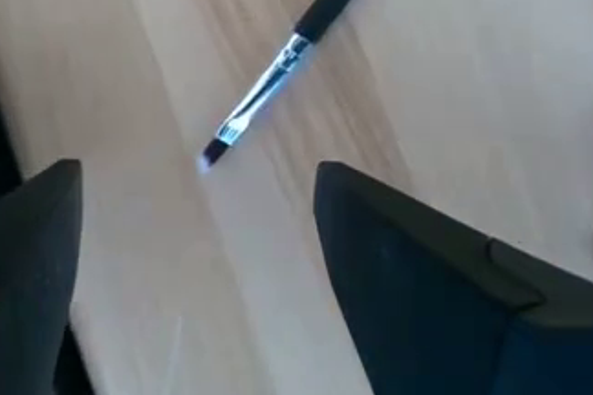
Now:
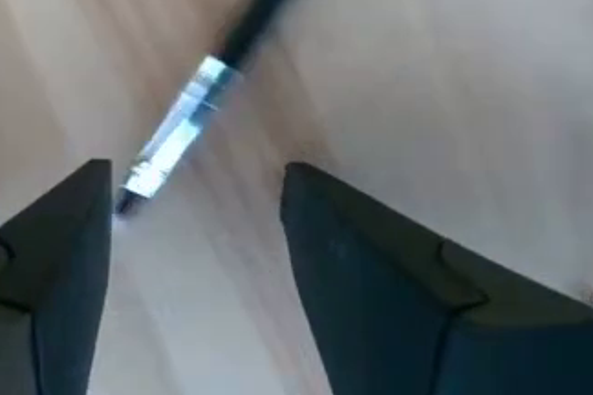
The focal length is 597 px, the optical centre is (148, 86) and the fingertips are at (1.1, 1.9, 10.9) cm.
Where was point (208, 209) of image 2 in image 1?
[280, 156]
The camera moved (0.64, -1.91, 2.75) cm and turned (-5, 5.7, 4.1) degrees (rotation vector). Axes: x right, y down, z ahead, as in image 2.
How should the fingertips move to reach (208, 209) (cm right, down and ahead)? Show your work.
Same point in image 1: (280, 156)
Lens distortion: small
Corrected for the turn = (280, 156) rotated by (5, -5.7, -4.1) degrees = (221, 96)
Parallax in y = 96 - 209 = -113 px
Pixels from centre = 96 - 86 = 10 px
Depth = (focal length × move down - pixels from centre × move ahead) / parallax = (597 × (-1.91) - 10 × 2.75) / (-113) = (-1140.27 - 27.5) / (-113) = -1167.77 / (-113) = 10.3 cm
Right of the camera = (x - centre x) × depth / focal length = (208 - 148) × 10.3 / 597 = 1.0 cm
Down from the camera = (y - centre y) × depth / focal length = (209 - 86) × 10.3 / 597 = 2.1 cm
From the fingertips = (right, down, depth) - fingertips = (1.0, 2.1, 10.3) - (1.1, 1.9, 10.9) = (-0.1, 0.2, -0.6) cm
Is that point where the fingertips would close? yes
